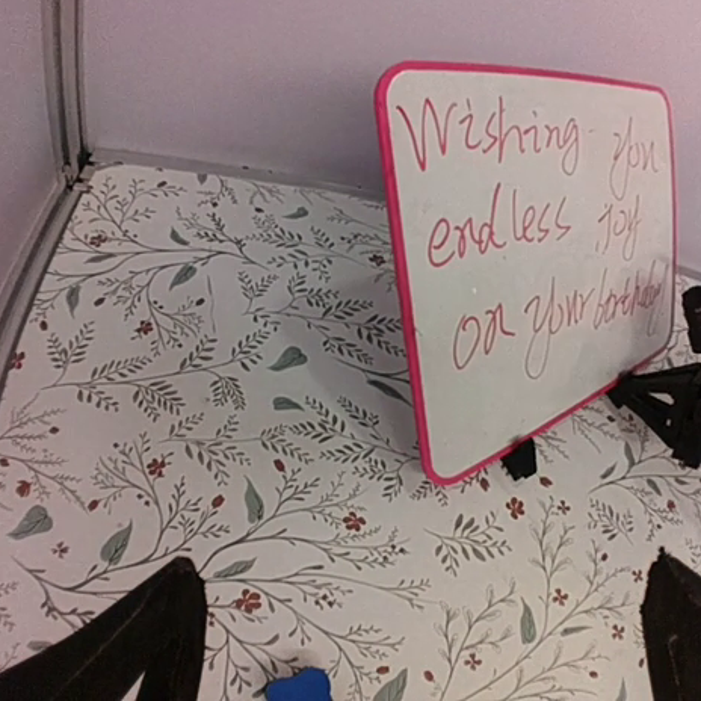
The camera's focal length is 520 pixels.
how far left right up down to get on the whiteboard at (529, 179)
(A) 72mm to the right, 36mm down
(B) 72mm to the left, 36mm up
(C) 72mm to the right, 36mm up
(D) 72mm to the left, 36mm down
C

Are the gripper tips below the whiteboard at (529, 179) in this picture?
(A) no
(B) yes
B

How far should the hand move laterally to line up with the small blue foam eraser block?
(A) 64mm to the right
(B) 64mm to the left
B

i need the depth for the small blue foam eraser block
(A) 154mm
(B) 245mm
B

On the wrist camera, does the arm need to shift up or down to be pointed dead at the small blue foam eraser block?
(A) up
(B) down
B

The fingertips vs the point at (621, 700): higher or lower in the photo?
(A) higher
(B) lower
A

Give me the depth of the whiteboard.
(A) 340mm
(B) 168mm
A

